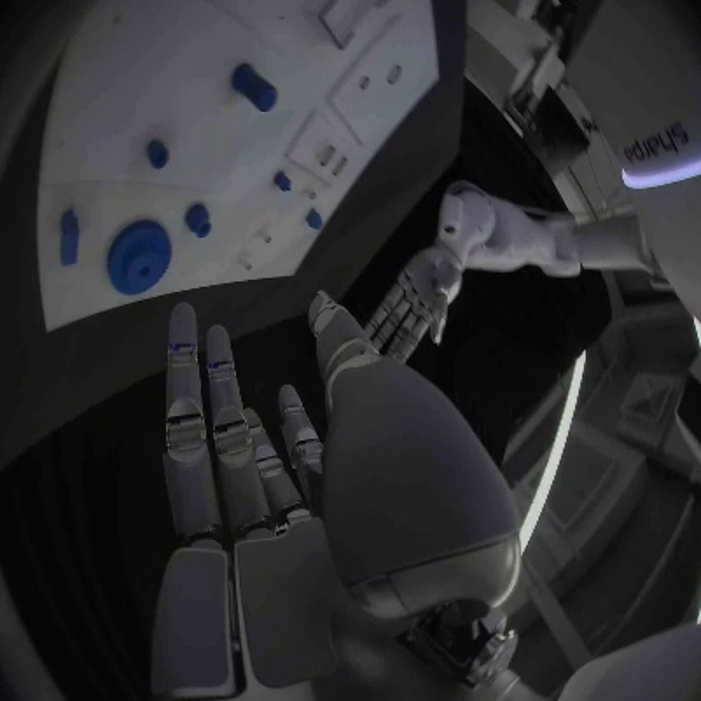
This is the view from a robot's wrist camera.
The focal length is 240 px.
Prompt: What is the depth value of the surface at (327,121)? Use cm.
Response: about 23 cm

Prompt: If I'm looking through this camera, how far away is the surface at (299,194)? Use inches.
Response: about 12 in

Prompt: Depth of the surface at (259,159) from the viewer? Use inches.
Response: about 8 in

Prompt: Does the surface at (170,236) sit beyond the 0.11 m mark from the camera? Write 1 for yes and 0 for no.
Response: 1

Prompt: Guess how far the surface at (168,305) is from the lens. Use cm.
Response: about 23 cm

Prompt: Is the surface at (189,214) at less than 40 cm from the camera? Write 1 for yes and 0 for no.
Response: 1

